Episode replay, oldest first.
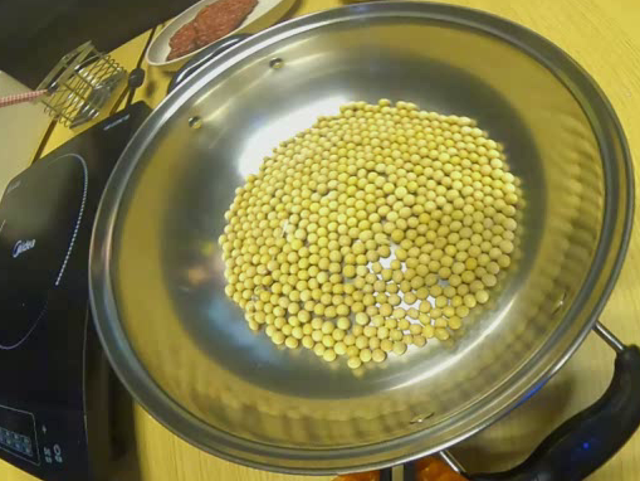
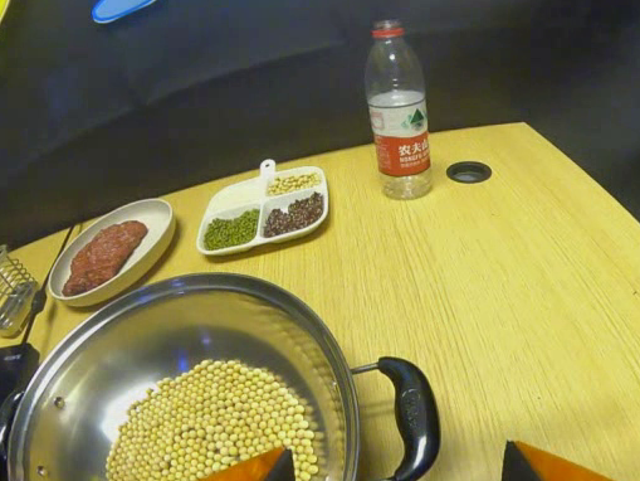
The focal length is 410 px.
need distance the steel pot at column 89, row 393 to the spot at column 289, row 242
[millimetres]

roughly 267 millimetres

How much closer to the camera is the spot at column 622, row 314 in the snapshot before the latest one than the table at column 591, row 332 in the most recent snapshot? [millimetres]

81 millimetres

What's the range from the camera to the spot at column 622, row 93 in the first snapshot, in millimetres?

roughly 214 millimetres

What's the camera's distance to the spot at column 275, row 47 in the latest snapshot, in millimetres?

roughly 483 millimetres

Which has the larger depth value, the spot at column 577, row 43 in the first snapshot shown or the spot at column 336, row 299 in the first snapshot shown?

the spot at column 577, row 43 in the first snapshot shown

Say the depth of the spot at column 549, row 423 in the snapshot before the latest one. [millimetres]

roughly 147 millimetres

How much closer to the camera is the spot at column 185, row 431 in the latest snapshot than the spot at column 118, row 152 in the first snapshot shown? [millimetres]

40 millimetres

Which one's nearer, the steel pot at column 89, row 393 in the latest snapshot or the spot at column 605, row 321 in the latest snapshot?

the spot at column 605, row 321 in the latest snapshot

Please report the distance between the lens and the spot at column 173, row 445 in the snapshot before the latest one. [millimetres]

roughly 217 millimetres

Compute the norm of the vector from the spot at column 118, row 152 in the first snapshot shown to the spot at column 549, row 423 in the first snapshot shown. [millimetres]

roughly 358 millimetres

